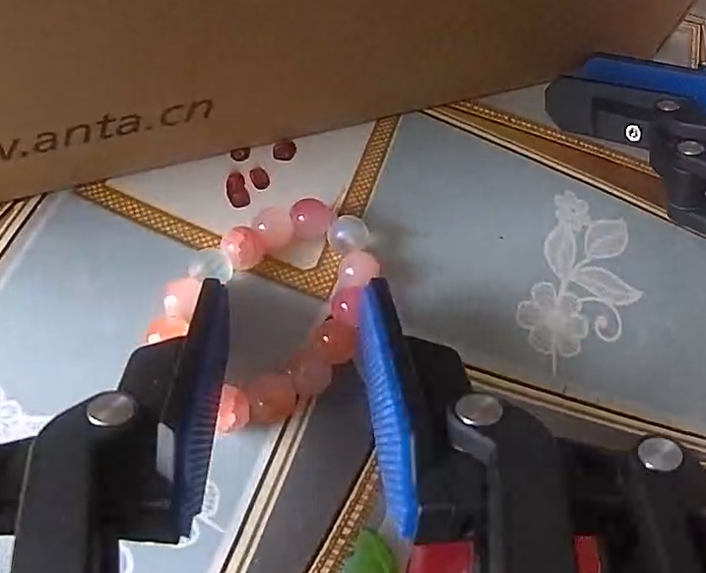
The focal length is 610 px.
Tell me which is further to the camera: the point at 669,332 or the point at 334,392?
the point at 669,332

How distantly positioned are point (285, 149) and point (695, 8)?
9.38 inches

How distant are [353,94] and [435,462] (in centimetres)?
10.4

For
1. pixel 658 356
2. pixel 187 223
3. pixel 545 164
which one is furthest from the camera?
pixel 545 164

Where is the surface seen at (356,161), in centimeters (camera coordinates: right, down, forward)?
(0.1, -3.4, 16.4)

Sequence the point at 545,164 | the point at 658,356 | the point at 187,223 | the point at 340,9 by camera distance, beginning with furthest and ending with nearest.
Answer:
the point at 545,164 → the point at 658,356 → the point at 187,223 → the point at 340,9

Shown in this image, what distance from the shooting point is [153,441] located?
0.266 feet

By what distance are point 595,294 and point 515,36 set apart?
0.079 meters

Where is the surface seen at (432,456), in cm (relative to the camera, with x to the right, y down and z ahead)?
(1.1, 2.4, 8.2)

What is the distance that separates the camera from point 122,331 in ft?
0.416

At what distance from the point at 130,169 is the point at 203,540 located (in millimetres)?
89

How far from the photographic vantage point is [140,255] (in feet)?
0.444

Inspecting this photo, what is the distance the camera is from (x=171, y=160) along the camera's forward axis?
5.73 inches

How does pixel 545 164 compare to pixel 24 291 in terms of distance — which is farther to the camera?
pixel 545 164

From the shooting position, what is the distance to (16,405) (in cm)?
11.2

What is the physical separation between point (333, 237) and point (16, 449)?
0.299 ft

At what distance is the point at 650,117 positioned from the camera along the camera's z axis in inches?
5.99

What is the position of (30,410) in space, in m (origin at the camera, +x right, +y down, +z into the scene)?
(-0.066, 0.029, 0.113)

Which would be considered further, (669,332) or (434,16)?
(669,332)

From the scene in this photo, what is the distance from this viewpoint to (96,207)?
137 millimetres

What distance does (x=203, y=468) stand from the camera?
88mm

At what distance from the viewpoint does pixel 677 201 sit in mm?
125

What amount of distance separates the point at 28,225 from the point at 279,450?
0.078 metres
